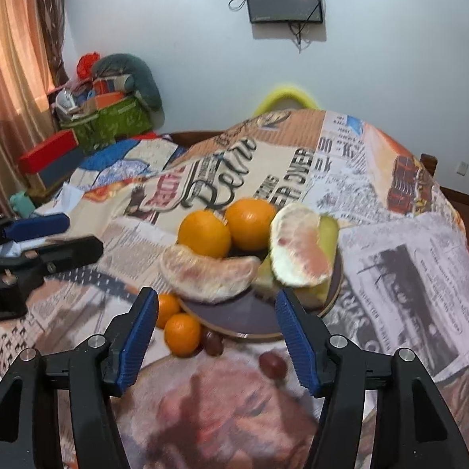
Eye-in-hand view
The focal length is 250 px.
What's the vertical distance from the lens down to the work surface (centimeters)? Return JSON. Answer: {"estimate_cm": 20.9}
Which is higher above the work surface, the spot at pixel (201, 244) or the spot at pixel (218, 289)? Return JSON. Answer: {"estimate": "spot at pixel (201, 244)"}
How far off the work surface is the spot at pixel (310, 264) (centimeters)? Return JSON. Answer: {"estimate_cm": 5.2}
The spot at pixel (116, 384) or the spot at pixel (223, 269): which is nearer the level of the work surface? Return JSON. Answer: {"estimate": "spot at pixel (223, 269)"}
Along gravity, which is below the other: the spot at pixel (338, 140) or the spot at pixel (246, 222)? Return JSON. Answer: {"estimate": "spot at pixel (338, 140)"}
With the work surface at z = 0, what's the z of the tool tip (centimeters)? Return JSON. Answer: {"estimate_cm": 9.8}
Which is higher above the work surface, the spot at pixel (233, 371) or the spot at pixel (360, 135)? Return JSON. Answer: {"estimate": "spot at pixel (360, 135)"}
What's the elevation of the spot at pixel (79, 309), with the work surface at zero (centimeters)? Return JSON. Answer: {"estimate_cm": 0.0}
